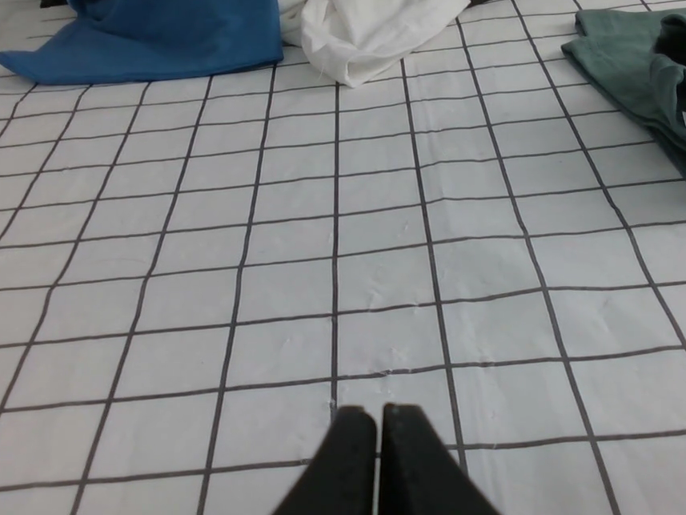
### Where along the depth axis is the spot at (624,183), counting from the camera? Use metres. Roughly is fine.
Around 0.38m.

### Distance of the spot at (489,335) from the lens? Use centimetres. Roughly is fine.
Around 31cm.

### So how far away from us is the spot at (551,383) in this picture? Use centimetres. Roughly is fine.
Around 28cm.

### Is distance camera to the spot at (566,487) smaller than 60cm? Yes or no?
Yes.

